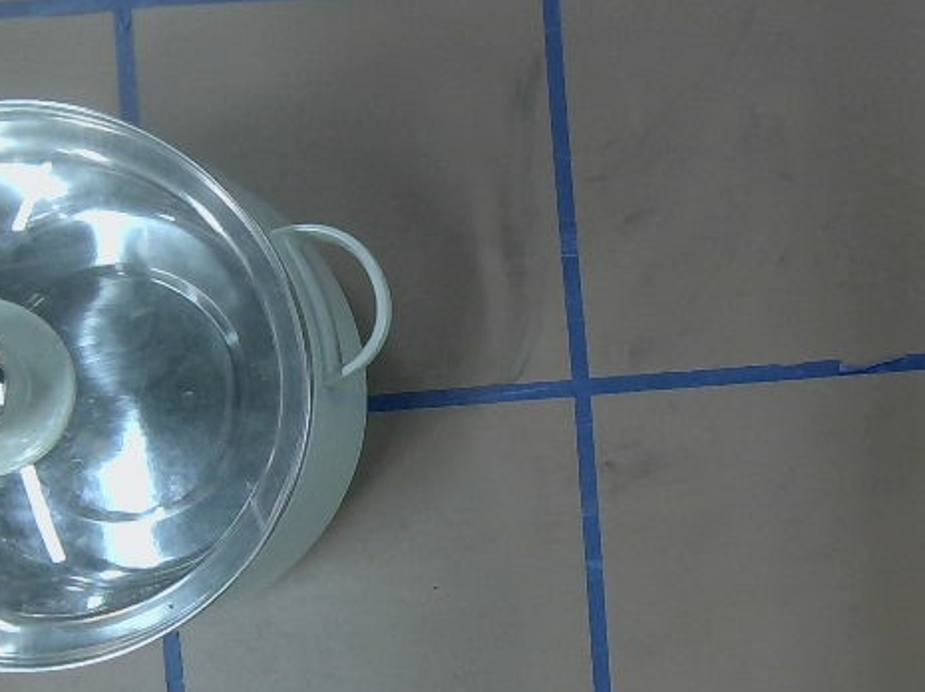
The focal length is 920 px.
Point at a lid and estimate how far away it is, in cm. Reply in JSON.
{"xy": [142, 426], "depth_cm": 48.2}
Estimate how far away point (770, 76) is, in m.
0.534
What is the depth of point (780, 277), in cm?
53.7
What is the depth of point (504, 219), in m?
0.528
